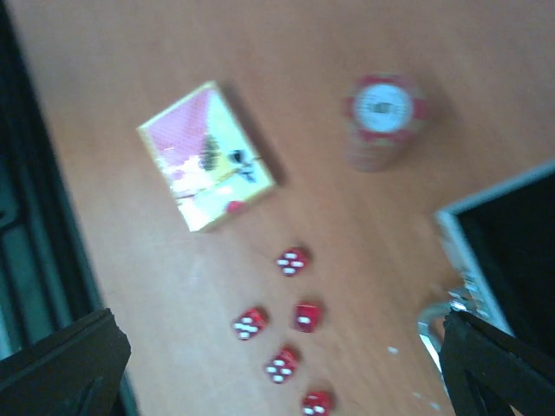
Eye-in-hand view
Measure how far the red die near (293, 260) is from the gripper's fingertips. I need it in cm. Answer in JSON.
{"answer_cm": 13.4}
